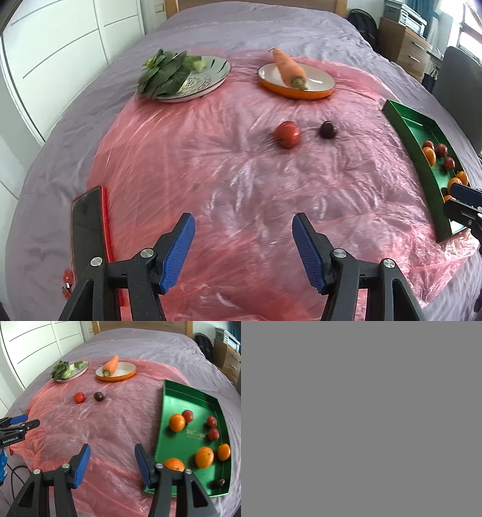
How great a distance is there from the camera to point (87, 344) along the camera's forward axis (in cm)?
90.3

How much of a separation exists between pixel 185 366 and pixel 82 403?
53.7 cm

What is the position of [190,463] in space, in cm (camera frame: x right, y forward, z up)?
(14.3, 16.1, -8.9)

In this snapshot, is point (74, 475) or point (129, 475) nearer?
point (74, 475)

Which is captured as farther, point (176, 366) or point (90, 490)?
point (176, 366)

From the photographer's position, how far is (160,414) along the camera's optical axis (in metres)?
0.231

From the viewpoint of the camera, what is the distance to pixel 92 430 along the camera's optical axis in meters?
0.223

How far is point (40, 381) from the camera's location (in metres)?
0.464

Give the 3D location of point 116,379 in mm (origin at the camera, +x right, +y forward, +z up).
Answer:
(-12, 340, 136)

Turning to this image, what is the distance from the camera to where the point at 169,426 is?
0.666 feet

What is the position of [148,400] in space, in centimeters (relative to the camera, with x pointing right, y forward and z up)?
(7.1, 25.6, 4.6)

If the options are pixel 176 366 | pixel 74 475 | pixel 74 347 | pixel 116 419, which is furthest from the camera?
pixel 74 347

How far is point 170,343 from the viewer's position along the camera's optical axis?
0.743 metres

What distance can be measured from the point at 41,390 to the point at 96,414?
35.8 centimetres

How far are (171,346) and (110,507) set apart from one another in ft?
3.531

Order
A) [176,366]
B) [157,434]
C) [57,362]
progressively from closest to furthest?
[157,434]
[176,366]
[57,362]

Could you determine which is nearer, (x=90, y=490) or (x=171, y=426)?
(x=90, y=490)

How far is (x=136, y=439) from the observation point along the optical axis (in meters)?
0.198

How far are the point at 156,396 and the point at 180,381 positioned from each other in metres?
0.140

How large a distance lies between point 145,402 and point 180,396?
0.129 m

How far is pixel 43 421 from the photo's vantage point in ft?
0.833

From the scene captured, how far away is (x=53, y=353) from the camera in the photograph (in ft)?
2.962

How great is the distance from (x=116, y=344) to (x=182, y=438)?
88.8 cm
